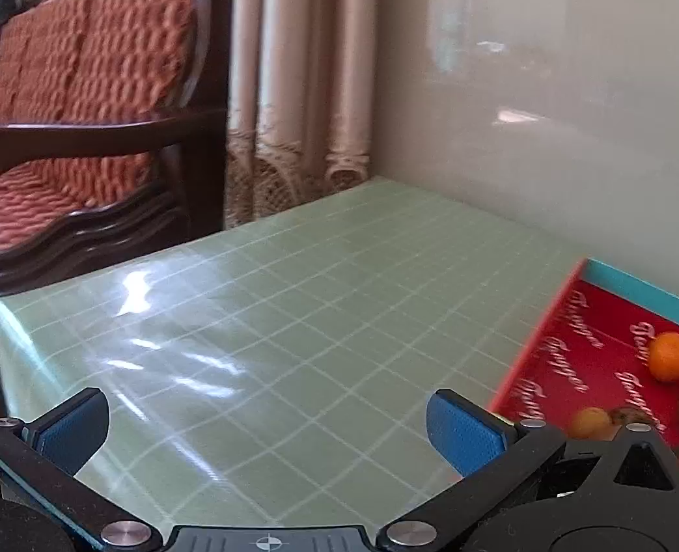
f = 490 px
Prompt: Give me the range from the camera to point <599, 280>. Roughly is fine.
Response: About 37cm.

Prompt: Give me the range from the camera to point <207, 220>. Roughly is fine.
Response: About 81cm.

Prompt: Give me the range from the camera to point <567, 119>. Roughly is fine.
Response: About 55cm.

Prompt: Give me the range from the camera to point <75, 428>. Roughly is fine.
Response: About 10cm.

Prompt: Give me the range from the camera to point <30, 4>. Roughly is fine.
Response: About 136cm.

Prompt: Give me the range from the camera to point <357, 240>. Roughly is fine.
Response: About 49cm.

